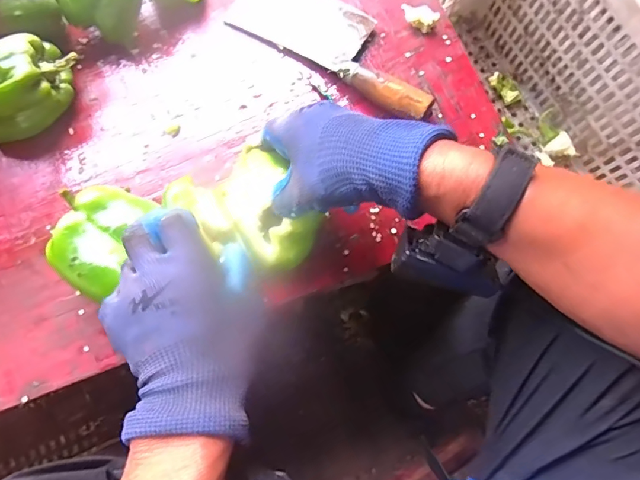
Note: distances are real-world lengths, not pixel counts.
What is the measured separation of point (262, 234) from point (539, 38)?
624 mm

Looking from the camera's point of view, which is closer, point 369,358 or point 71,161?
point 71,161

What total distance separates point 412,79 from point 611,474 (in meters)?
0.378

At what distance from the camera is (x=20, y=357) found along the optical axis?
0.403 metres

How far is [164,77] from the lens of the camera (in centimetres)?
46.3

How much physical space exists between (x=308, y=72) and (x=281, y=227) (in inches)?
7.39

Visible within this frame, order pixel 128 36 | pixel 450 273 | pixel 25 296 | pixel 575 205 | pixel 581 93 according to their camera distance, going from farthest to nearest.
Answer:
pixel 581 93, pixel 128 36, pixel 25 296, pixel 450 273, pixel 575 205

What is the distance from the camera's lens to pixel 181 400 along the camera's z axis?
25.9cm

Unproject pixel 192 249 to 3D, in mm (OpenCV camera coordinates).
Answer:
(-84, 6, 286)

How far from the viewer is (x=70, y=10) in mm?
425

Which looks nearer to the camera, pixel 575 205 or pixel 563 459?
pixel 575 205

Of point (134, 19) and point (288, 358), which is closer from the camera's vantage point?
point (134, 19)

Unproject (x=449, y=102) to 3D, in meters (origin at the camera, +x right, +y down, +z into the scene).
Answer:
(0.133, -0.143, 0.462)

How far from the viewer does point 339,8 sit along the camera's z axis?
0.484m

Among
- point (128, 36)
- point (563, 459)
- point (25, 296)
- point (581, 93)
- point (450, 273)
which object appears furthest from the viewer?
point (581, 93)

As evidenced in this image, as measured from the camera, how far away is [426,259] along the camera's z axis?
0.304 meters

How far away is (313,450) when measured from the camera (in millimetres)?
738

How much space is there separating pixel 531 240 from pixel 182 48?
1.321ft

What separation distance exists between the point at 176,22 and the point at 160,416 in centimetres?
41.5

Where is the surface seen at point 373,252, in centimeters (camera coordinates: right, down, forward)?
(5.0, 1.1, 43.1)

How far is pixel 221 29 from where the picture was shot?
47.5 cm

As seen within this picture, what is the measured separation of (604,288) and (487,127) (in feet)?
0.819

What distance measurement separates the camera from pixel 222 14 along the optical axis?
48.0cm
